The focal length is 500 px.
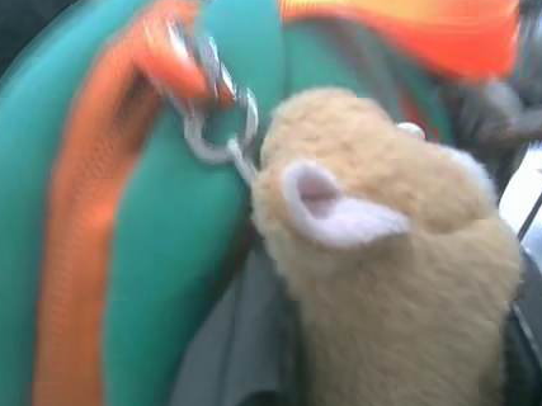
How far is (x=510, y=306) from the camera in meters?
0.065

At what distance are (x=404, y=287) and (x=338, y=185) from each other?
1.6 cm

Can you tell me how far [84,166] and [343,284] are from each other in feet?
0.167

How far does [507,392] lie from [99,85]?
82mm

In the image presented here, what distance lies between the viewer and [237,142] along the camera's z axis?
0.087 m

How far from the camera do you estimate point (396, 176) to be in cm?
6.8

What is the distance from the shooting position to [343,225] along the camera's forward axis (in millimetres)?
63

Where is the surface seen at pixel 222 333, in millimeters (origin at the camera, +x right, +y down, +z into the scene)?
(-6, 17, 68)

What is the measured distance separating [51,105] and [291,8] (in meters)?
0.050

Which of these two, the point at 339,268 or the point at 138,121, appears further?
the point at 138,121

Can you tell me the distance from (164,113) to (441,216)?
51 millimetres

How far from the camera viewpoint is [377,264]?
0.216 ft

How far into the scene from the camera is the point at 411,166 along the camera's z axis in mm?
69

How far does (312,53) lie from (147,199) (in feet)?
0.155

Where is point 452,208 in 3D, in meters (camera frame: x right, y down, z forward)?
(0.025, 0.001, 0.067)

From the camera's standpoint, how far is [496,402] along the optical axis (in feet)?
0.215

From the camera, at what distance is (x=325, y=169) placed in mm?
67

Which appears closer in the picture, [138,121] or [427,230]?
[427,230]

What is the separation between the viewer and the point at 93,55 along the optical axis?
0.329ft

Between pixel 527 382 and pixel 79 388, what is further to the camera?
pixel 79 388

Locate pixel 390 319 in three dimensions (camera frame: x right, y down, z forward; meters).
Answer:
(0.016, 0.015, 0.065)
